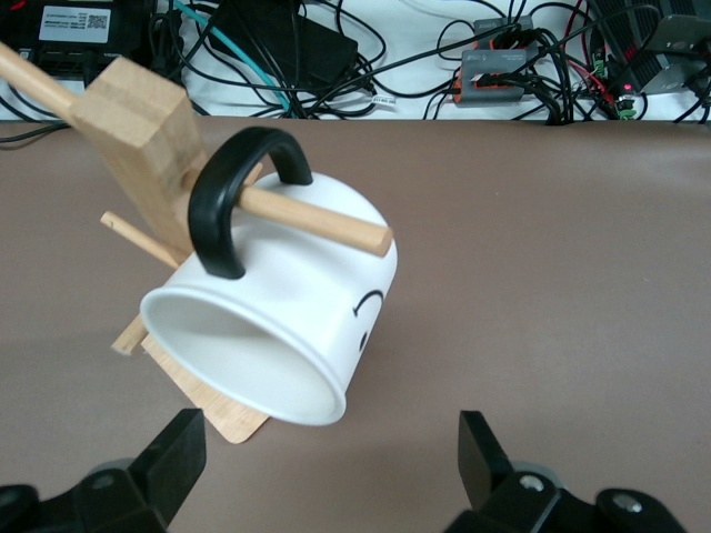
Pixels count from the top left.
(1) Give a pixel on the cup, and its distance along the optical axis in millimeters.
Solution: (277, 321), 152 millimeters
